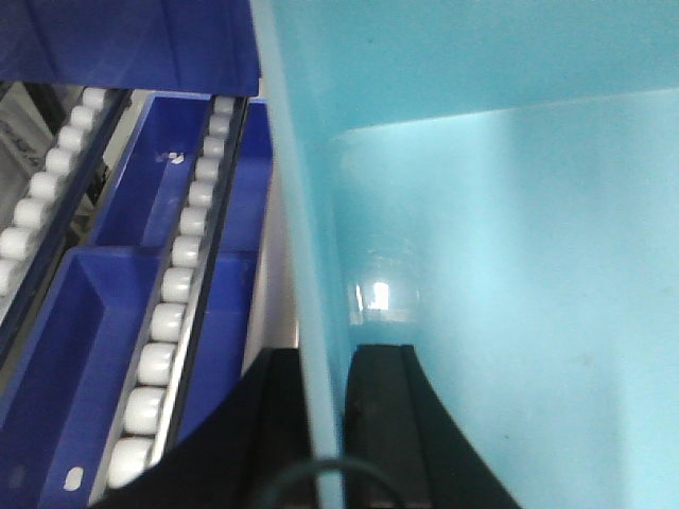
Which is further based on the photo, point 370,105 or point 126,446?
point 126,446

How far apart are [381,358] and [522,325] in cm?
9.0

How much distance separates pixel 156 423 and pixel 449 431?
333 mm

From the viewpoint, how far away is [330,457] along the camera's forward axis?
0.08m

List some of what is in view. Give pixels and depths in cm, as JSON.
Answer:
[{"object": "roller track", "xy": [171, 298], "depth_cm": 42.4}, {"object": "pale blue bin", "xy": [509, 266], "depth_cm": 18.4}]

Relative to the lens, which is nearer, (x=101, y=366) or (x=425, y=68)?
(x=425, y=68)

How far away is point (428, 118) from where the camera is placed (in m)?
0.21

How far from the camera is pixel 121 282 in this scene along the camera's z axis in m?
0.95

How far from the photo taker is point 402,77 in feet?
0.61

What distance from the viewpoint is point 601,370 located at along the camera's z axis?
170mm

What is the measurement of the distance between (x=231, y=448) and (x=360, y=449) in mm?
20

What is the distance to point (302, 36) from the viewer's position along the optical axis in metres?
0.16

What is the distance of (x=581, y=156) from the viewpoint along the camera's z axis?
0.20 metres

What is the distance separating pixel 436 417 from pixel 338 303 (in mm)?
86

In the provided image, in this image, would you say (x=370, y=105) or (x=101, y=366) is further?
(x=101, y=366)

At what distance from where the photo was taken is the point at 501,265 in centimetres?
18.5

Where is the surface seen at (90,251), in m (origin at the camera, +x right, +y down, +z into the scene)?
(-0.388, 0.034, 0.871)

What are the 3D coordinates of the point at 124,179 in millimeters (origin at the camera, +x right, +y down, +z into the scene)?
(-389, -99, 1018)
